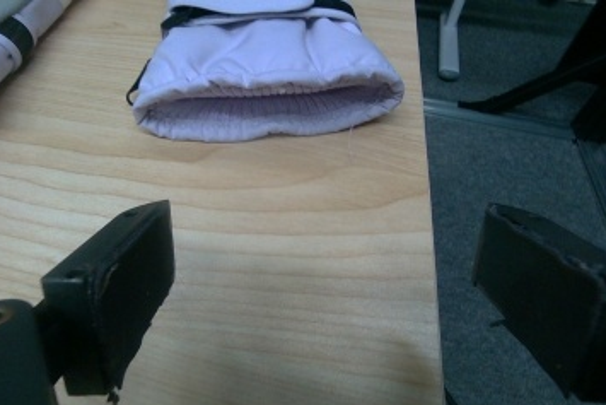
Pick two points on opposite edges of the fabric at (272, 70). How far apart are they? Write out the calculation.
Real size: about 10.7 cm
Endpoints: (145, 70), (395, 70)
Apparent size = 395 - 145 = 250 px
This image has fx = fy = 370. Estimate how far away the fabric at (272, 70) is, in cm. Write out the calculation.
Depth = focal length * real size / apparent size = 370 * 10.7 / 250 = 15.8 cm
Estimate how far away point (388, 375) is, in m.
0.108
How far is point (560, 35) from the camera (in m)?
1.597
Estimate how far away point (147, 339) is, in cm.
11.1
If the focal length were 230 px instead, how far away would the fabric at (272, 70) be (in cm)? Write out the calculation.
Depth = focal length * real size / apparent size = 230 * 10.7 / 250 = 9.8 cm
